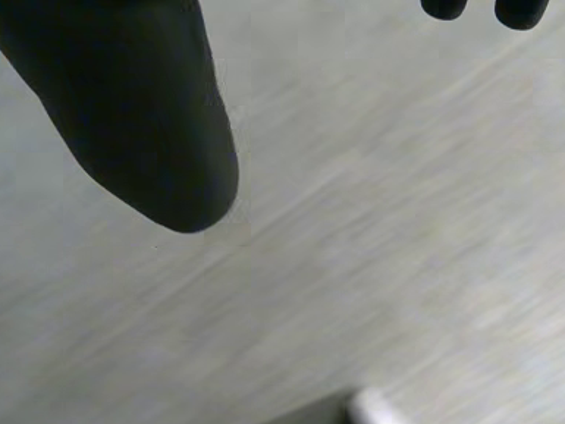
So how far away from us is the point at 288,0 in this picture? 67.9 centimeters
So how far away from us is the point at 361,349 in this picture? 106.5 centimeters
So how far away from us is the point at 304,380 in this picture? 107.9 centimeters
So how far away from us is the point at 319,13 in this picture? 69.5 centimeters
So how far away from us is the point at 351,316 in this picture? 100.6 centimeters
So how far away from us is the point at 263,289 in this picture? 92.4 centimeters
Estimate how far the point at 351,316 lies from the point at 480,348 in the physical scene. 33.3 centimeters
